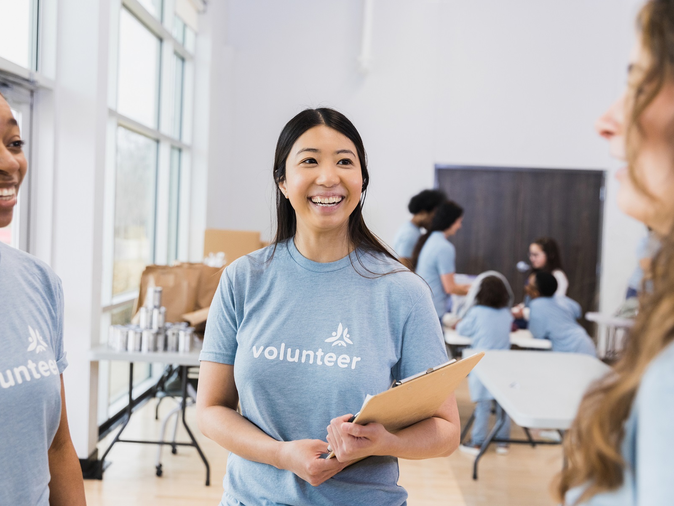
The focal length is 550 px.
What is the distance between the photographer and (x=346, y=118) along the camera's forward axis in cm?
136

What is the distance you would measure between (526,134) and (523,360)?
3959 millimetres

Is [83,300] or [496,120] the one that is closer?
[83,300]

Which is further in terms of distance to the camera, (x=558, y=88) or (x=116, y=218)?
(x=558, y=88)

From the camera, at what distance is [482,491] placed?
3.25 m

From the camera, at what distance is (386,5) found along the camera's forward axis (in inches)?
249

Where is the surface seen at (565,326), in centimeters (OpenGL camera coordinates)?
(172, -55, -421)

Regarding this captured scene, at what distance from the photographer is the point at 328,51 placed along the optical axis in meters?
6.38

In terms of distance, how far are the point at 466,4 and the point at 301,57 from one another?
1977mm

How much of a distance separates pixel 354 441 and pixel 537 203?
6.04m

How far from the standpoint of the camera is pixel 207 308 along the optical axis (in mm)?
3427

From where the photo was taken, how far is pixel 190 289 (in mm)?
3407

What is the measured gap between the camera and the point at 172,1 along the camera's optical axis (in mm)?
4772

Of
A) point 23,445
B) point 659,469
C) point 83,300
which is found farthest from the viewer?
point 83,300

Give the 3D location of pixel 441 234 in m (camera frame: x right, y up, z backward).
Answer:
(0.79, 0.14, -4.20)

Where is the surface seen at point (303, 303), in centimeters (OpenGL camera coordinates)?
(-7, -11, -122)

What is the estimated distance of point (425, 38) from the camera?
6366 mm

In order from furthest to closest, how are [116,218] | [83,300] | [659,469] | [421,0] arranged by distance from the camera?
[421,0] → [116,218] → [83,300] → [659,469]

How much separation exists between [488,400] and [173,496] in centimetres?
207

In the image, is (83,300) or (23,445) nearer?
(23,445)

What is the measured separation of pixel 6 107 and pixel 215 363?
0.67 m

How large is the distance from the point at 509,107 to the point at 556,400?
4.72 meters

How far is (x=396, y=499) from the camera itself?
3.90 feet
